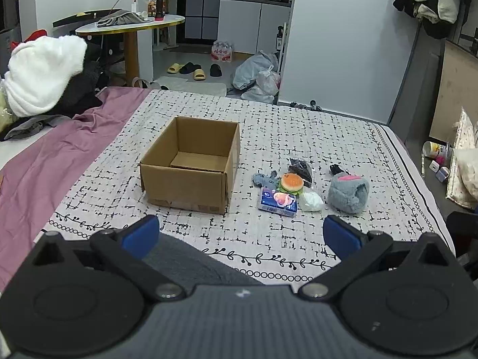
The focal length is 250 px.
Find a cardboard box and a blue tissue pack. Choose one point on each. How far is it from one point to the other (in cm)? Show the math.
Cardboard box: at (205, 164), depth ≈ 57.5 cm
Blue tissue pack: at (282, 203), depth ≈ 45.8 cm
Gap in the image plane ≈ 17.4 cm
Depth gap = 57.5 − 45.8 = 11.7 cm
Distance = √(gap in the image plane² + depth gap²) = √(17.4² + 11.7²) = 21.0 cm
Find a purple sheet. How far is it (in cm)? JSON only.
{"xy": [38, 177], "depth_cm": 46.5}
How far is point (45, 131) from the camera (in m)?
0.635
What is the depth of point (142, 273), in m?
0.065
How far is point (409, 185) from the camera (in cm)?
57.1
